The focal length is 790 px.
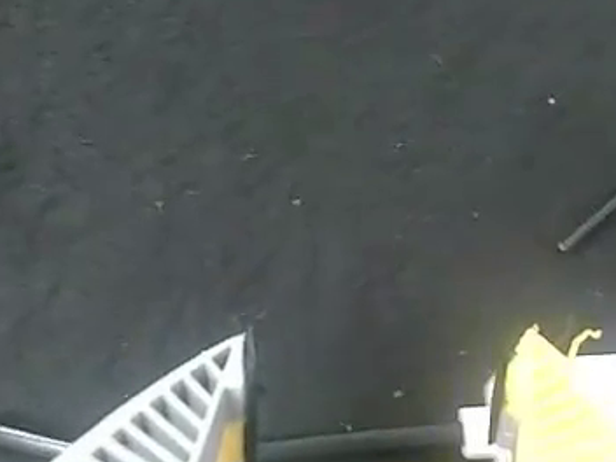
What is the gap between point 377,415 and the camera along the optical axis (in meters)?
0.196

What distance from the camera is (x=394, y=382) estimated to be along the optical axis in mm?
200

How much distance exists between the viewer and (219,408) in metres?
0.112

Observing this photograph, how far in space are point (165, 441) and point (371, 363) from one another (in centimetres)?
10.3

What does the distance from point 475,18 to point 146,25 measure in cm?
10.4

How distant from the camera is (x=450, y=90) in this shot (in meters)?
0.243

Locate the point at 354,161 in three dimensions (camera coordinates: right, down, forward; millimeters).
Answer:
(13, -20, 230)

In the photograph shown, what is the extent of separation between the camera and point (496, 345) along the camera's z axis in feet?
0.675

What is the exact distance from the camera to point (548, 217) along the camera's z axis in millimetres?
224

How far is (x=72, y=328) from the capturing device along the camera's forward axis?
0.204 meters

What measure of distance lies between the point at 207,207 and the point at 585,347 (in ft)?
0.355

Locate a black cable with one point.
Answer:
(352, 443)

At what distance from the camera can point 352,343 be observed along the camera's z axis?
0.205 m

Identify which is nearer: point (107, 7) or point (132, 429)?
point (132, 429)

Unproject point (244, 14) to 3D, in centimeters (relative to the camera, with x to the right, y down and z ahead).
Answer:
(-2.0, -6.8, 25.3)

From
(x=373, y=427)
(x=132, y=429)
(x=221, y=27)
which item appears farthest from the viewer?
(x=221, y=27)

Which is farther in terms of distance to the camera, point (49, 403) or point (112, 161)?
point (112, 161)

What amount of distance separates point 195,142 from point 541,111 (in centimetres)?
10.5
